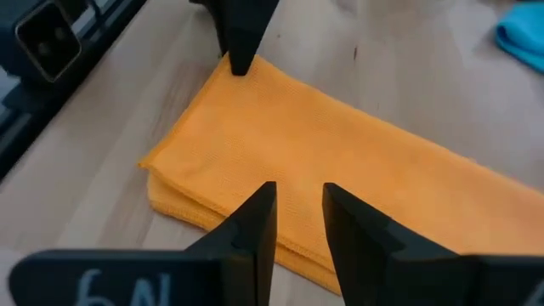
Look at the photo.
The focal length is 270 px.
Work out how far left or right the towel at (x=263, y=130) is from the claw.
For the towel at (x=263, y=130): 1.7 cm to the left.
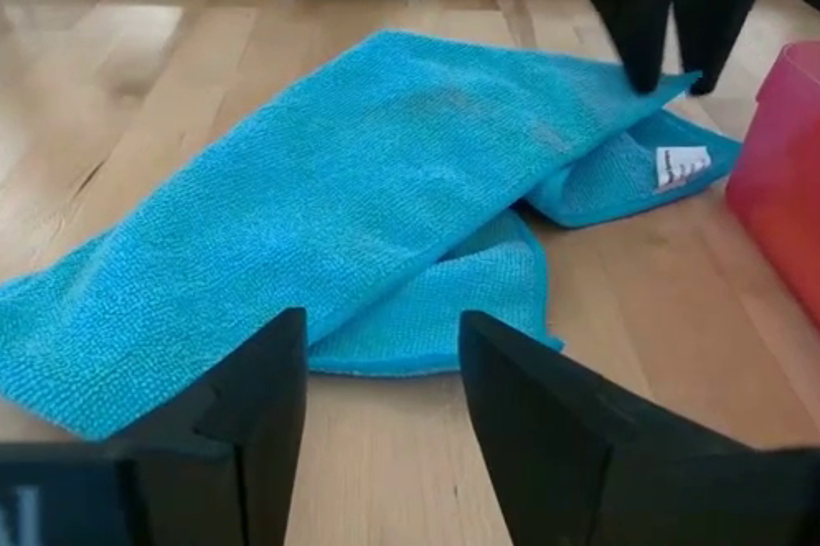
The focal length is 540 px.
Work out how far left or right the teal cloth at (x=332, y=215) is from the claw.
For the teal cloth at (x=332, y=215): 1.2 cm to the left.
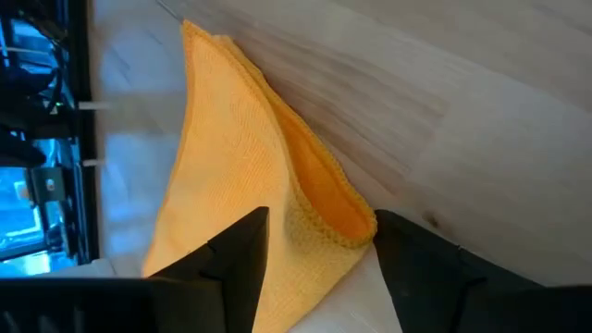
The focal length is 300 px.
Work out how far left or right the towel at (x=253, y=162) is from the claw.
For the towel at (x=253, y=162): 3.3 cm to the left.
